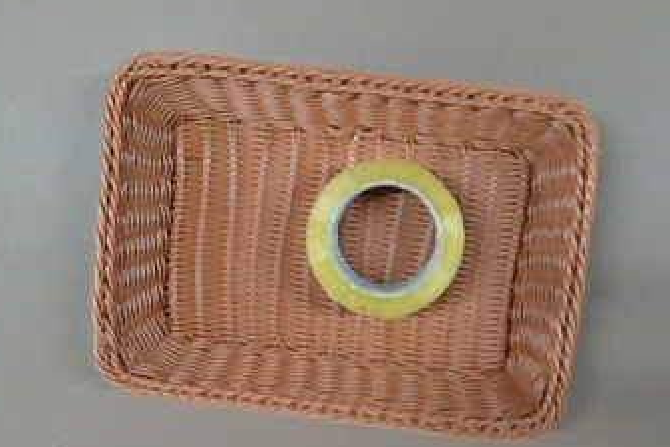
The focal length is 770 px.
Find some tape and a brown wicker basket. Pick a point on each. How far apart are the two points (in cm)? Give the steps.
Tape: at (364, 297), depth ≈ 55.6 cm
Brown wicker basket: at (223, 148), depth ≈ 59.4 cm
Difference in the image plane ≈ 15.8 cm
Depth difference = 59.4 - 55.6 = 3.8 cm
Total distance = √(difference in the image plane² + depth difference²) = √(15.8² + 3.8²) = 16.3 cm
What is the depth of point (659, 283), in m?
0.60
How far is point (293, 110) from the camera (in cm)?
56.7
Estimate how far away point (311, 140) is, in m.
0.59
